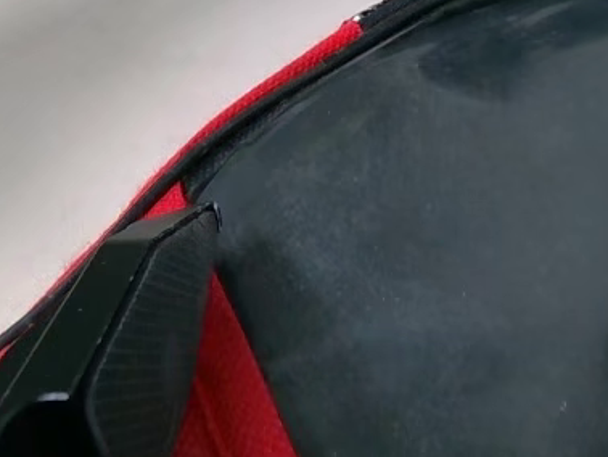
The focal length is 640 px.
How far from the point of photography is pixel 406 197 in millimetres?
109

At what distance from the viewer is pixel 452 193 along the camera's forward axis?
0.108 metres

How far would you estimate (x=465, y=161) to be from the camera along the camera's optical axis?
0.110 meters

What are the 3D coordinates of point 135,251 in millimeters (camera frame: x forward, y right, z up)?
(78, -20, -3)

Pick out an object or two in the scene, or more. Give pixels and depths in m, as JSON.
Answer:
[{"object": "table tennis paddle", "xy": [546, 250], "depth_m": 0.101}]

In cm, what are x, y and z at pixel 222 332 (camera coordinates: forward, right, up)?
(9.8, -1.2, -1.5)

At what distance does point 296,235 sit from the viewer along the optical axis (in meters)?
0.107

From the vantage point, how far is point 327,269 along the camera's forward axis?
0.340 ft

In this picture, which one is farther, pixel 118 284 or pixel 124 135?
pixel 124 135

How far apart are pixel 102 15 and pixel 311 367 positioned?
12.0 cm

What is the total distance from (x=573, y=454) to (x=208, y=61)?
116 millimetres

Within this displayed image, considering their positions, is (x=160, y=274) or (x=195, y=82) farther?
(x=195, y=82)

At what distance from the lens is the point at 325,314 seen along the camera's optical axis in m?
0.100

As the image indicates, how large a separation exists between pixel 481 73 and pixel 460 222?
0.032 metres

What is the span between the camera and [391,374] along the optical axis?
9.5 centimetres

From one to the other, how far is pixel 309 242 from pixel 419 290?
2.0cm

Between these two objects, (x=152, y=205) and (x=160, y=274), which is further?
(x=152, y=205)

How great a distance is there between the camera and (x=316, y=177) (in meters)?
0.112
